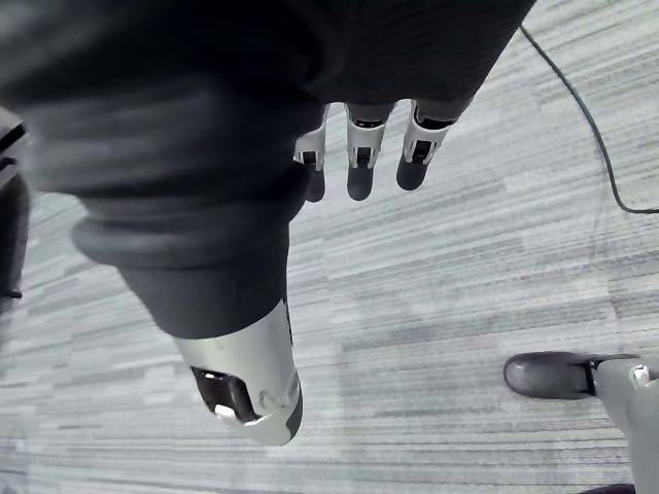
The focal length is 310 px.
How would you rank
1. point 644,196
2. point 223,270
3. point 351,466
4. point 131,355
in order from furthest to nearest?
1. point 131,355
2. point 351,466
3. point 644,196
4. point 223,270

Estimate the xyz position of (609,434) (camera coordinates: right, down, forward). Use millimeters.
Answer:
(433, 268, 457)

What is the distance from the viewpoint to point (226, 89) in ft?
0.148

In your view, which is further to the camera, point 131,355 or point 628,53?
point 131,355

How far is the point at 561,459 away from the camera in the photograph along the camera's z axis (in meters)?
0.471

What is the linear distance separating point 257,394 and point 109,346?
1.117m

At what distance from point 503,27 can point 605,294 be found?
0.601 meters

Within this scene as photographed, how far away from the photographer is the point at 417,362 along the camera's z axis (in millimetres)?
569

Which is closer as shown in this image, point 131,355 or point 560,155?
point 560,155

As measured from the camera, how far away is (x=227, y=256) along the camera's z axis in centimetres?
5.4

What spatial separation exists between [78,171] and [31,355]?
1582 millimetres

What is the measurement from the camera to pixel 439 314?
571 millimetres

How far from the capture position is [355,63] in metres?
0.064

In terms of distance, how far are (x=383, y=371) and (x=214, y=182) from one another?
601 mm

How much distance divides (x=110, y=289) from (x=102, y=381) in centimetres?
28.5

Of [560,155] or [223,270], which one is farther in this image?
[560,155]

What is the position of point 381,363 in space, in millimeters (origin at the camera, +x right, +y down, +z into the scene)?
(115, 203, 592)

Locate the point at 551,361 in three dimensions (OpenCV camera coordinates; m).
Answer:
(0.370, 0.168, 0.498)

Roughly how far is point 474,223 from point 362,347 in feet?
1.031

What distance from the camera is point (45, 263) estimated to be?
127.2 centimetres

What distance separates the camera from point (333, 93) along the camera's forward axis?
0.071 meters

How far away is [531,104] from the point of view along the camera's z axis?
57.3cm

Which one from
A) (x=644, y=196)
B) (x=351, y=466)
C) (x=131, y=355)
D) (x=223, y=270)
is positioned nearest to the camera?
(x=223, y=270)
